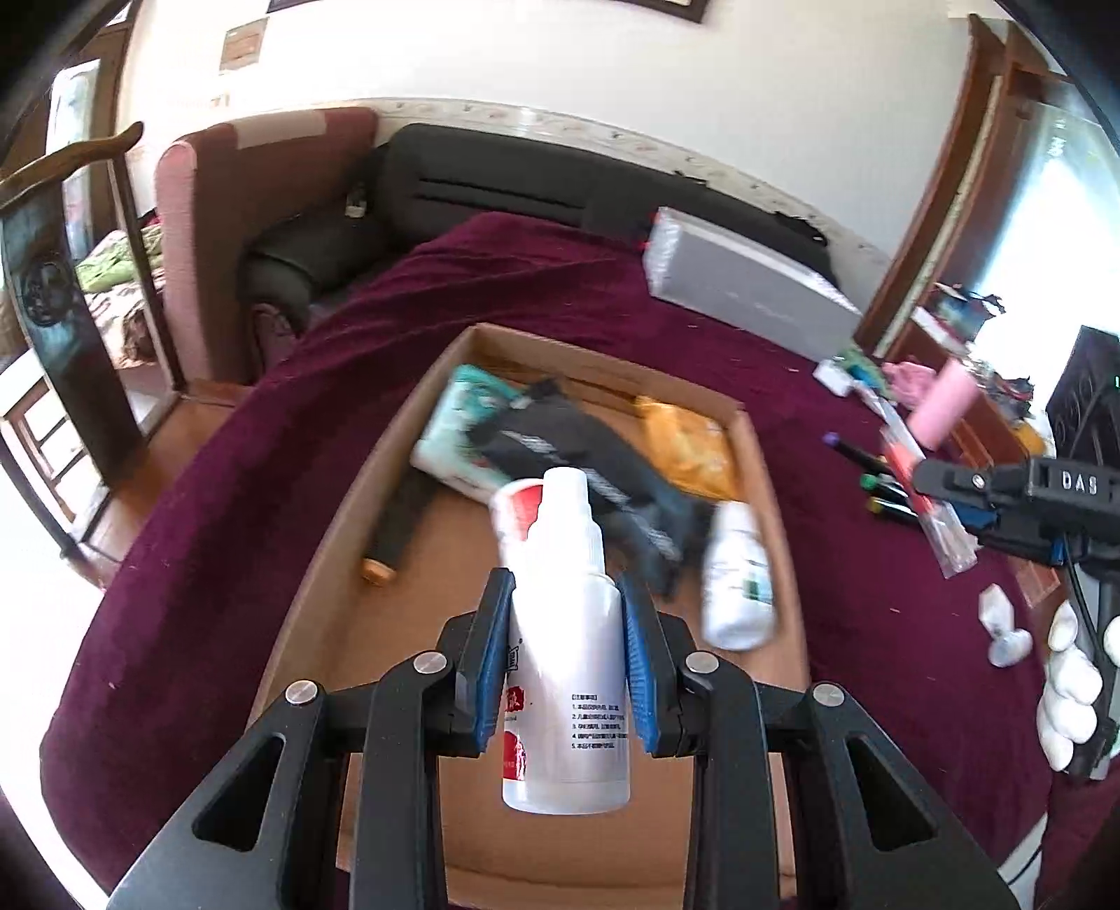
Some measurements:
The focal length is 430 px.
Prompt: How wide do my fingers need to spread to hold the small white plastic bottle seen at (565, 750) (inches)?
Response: Roughly 1.1 in

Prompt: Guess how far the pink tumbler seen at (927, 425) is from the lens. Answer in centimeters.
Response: Roughly 46.3 cm

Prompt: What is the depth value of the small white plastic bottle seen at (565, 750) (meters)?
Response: Roughly 0.079 m

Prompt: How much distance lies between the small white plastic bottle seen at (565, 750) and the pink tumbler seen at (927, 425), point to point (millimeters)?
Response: Roughly 677 mm

